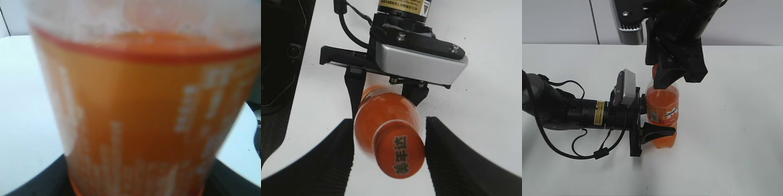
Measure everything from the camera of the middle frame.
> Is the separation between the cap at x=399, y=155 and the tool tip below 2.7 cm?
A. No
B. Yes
B
